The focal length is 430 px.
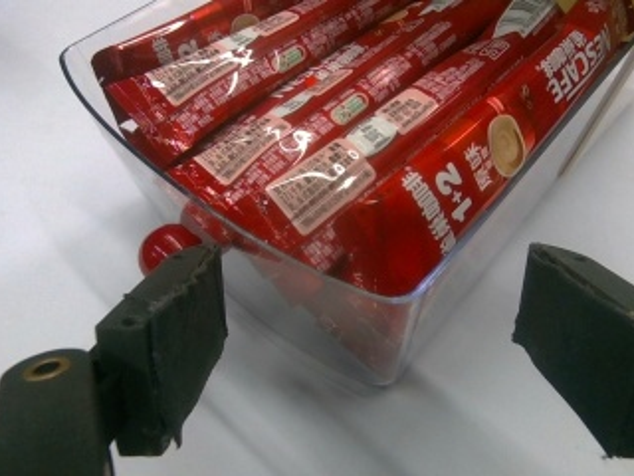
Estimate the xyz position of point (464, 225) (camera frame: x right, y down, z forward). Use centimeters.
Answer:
(3.4, -0.3, 9.7)

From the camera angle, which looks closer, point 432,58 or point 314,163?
point 314,163

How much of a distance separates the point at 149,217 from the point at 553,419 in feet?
0.498

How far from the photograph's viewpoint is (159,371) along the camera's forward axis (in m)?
0.067

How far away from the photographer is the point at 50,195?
0.171 m

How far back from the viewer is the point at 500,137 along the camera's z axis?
103 millimetres

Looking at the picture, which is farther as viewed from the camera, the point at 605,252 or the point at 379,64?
the point at 605,252

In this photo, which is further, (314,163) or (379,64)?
(379,64)

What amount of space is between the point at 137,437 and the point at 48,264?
0.345 ft

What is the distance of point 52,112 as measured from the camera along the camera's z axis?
8.16 inches

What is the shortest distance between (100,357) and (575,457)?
0.123 m

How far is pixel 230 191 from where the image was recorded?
0.110 m

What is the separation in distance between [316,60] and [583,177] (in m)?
0.138

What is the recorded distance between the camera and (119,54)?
0.412 ft

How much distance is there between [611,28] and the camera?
0.127 m

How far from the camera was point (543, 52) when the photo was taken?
0.116 metres

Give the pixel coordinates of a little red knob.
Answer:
(165, 242)

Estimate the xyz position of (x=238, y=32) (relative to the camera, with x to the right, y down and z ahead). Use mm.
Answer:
(-25, -67, 141)
